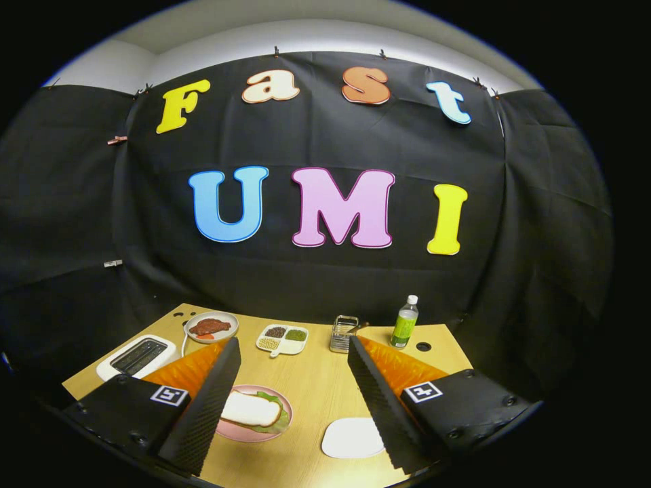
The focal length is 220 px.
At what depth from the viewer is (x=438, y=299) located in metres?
0.82

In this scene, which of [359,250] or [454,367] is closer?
[454,367]

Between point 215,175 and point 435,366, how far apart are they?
1.06m

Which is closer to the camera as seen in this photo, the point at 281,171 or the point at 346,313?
the point at 281,171

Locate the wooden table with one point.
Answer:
(317,400)

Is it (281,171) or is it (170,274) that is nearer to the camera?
(281,171)

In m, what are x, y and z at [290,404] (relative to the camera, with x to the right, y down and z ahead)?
(-0.062, 0.405, 0.360)

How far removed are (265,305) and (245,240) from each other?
1.026 ft

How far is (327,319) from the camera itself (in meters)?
0.85

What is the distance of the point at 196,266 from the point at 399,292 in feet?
2.75

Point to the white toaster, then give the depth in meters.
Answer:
[137,357], 0.277 meters

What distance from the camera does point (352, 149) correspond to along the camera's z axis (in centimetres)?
71.5

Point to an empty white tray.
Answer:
(351,438)

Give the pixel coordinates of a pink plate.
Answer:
(253,436)

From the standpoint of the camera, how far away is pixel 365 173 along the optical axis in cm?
73.0

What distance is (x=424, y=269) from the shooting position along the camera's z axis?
2.615 ft

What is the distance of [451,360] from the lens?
20.92 inches

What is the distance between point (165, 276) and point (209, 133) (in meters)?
0.77

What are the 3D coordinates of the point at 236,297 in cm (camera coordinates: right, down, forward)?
(-36.5, 25.6, 84.2)

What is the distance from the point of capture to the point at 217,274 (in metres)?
0.82

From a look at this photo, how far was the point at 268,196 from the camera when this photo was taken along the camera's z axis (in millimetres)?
751
